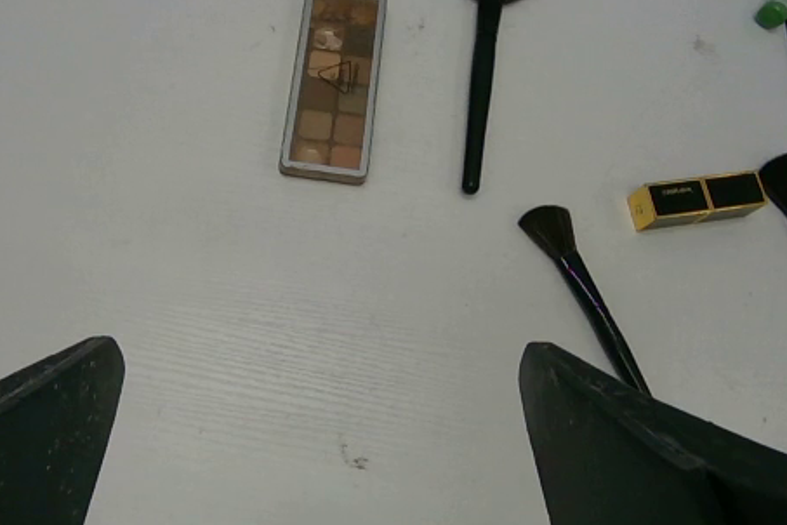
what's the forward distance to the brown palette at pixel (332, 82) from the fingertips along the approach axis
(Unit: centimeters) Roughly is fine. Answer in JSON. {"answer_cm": 27}
